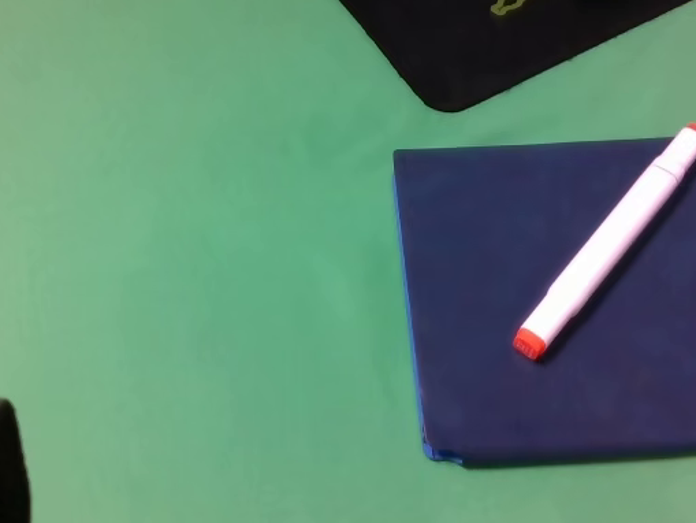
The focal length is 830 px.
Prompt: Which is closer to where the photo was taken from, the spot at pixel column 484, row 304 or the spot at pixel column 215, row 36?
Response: The spot at pixel column 484, row 304

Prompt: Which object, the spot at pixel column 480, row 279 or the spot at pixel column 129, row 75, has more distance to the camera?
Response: The spot at pixel column 129, row 75

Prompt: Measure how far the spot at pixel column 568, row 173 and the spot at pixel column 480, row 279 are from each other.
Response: 78 mm

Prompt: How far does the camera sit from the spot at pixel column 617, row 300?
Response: 384 mm

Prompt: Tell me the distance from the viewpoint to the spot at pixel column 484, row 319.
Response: 380 mm

